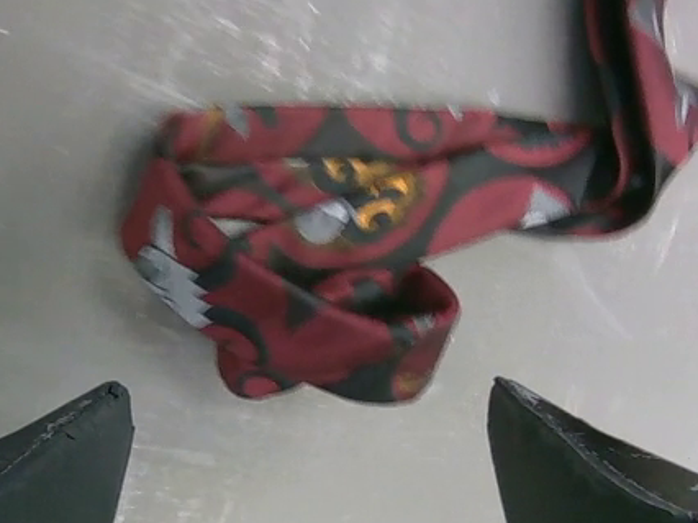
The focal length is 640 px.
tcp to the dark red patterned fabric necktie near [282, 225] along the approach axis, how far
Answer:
0.081 m forward.
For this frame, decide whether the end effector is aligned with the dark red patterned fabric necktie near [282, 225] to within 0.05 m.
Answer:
yes
